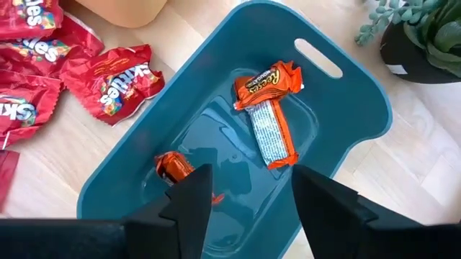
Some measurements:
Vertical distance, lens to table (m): 0.23
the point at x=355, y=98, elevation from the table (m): 0.06
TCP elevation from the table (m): 0.12
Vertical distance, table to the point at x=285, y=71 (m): 0.04
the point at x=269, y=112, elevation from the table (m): 0.02
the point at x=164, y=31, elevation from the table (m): 0.00
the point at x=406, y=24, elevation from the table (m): 0.06
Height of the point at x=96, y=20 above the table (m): 0.00
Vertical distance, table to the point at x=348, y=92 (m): 0.06
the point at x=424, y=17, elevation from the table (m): 0.07
